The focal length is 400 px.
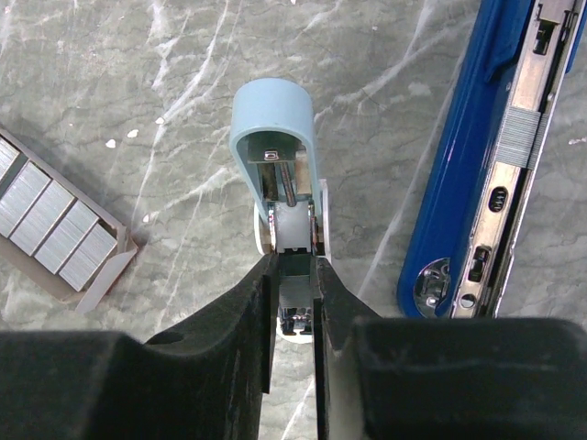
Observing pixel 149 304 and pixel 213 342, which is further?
pixel 149 304

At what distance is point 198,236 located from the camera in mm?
176

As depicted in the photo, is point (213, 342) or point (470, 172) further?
point (470, 172)

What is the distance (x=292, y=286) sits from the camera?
153 mm

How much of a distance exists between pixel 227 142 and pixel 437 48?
0.093 metres

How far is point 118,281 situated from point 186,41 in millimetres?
109

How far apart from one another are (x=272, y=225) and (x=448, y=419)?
124mm

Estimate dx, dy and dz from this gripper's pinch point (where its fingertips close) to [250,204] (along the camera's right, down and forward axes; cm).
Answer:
(-1.9, -2.4, 2.2)

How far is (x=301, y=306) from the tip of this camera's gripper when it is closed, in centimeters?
1.7

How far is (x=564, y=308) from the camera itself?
0.163 m

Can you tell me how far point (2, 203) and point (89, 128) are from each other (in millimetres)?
50

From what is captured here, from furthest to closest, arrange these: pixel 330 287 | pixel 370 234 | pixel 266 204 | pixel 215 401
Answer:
1. pixel 370 234
2. pixel 266 204
3. pixel 330 287
4. pixel 215 401

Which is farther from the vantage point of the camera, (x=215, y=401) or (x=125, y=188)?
(x=125, y=188)

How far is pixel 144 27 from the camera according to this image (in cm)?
16.7

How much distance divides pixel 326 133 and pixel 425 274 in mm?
70

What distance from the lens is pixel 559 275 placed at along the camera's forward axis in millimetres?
162

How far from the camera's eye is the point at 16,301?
0.190 m

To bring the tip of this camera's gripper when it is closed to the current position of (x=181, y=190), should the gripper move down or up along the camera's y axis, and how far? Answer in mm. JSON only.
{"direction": "up", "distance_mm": 31}

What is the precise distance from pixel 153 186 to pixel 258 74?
6.6 centimetres

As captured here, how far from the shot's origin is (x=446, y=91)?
0.516 feet

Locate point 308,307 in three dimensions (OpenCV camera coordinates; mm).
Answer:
(6, 34, 156)

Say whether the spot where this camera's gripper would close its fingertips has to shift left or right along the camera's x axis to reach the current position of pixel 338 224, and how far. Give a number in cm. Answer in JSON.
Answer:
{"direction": "right", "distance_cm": 1.9}

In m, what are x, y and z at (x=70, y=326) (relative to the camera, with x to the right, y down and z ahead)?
(-0.104, 0.050, 0.188)

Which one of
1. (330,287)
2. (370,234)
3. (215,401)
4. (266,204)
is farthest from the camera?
(370,234)

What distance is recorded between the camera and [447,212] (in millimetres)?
155

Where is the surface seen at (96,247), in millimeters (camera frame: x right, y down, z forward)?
(-84, 12, 174)

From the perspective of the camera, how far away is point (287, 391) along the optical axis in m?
0.181
